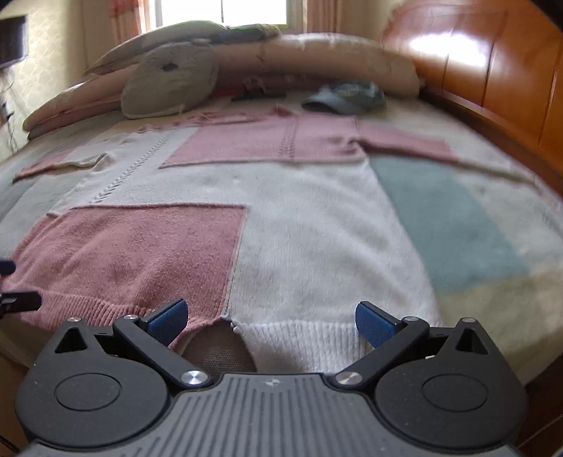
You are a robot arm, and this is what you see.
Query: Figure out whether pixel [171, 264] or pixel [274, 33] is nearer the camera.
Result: Going with pixel [171, 264].
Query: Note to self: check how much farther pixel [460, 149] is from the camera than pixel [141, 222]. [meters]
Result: It's 0.148 metres deeper.
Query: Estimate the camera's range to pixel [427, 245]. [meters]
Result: 0.201 metres.
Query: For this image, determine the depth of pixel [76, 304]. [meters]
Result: 0.165 metres, roughly.
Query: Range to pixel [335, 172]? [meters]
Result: About 0.297 metres from the camera.
